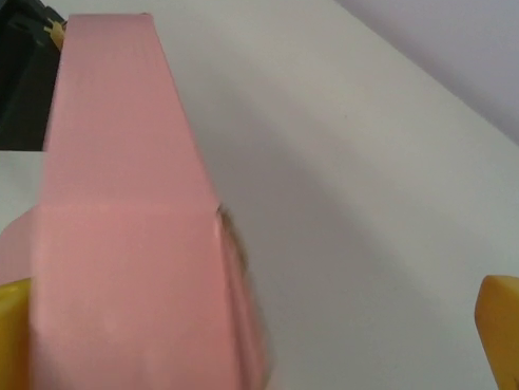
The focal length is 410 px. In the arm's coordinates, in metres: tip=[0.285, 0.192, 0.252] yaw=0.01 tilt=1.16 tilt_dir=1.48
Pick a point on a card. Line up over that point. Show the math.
Card: pixel (113, 200)
Spot straight below the gripper: below the picture
Error right in the picture: about -0.039 m
Error up in the picture: about 0.014 m
Picture right, in the arm's axes = (cos(yaw), sin(yaw)) = (cos(0.01), sin(0.01)) = (1.000, 0.010)
Picture up, in the arm's axes = (-sin(yaw), cos(yaw)) = (-0.010, 1.000)
Move = error right * picture right + error up * picture up = -0.039 * (1.000, 0.010) + 0.014 * (-0.010, 1.000) = (-0.039, 0.014) m
Target = tip + move = (0.285, 0.192) + (-0.039, 0.014) = (0.246, 0.206) m
Length of the move = sqrt((-0.039)^2 + 0.014^2) = 0.041 m
Lined up already (within 0.02 m)? 0.041 >= 0.02, so no
